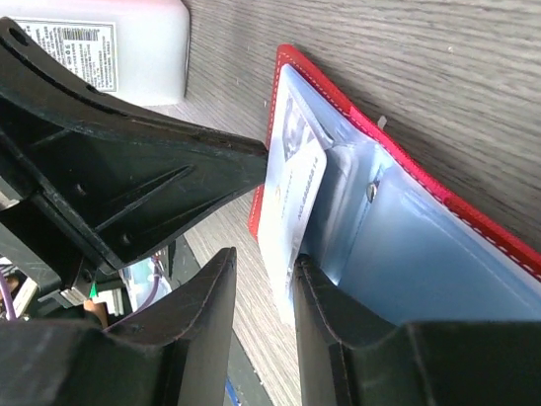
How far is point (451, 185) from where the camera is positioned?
10.1cm

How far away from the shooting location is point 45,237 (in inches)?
5.82

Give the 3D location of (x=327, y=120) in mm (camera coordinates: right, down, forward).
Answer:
(18, -26, 122)

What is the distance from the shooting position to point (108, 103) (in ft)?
0.53

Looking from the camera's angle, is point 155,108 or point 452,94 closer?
point 452,94

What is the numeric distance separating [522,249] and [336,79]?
0.277ft

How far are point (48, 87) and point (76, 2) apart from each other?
125 millimetres

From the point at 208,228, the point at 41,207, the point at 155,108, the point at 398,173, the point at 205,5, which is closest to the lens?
the point at 398,173

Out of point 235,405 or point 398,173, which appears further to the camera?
point 235,405

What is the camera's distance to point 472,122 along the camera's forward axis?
0.09 metres

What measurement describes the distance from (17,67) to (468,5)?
5.56 inches

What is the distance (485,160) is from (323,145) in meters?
0.04

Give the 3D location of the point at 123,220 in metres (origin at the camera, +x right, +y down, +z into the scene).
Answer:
(-0.064, 0.008, 0.168)

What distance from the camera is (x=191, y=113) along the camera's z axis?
0.30m

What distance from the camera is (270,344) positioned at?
226mm

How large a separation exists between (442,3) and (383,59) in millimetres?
23

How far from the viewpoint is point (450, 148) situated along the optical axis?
100 millimetres

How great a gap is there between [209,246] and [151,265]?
0.867 feet

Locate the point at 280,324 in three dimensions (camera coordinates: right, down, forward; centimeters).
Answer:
(0.6, 6.6, 20.9)

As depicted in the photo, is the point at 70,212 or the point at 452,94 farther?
the point at 70,212

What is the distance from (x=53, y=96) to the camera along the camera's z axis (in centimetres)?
13.9

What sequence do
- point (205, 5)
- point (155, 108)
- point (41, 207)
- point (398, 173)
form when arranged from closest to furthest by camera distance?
point (398, 173), point (41, 207), point (205, 5), point (155, 108)

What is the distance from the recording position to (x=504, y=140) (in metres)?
0.09
